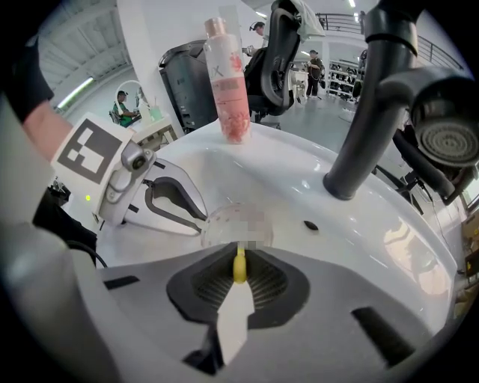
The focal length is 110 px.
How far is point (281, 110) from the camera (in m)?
0.71
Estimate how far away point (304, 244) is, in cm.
13.5
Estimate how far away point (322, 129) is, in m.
1.30
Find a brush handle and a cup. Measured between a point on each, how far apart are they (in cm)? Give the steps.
Brush handle: pixel (239, 266), depth ≈ 9.0 cm
Cup: pixel (221, 225), depth ≈ 15.7 cm
Difference across the image ≈ 3.2 cm
Depth difference = 15.7 - 9.0 = 6.7 cm
Total distance = √(difference across the image² + depth difference²) = √(3.2² + 6.7²) = 7.4 cm
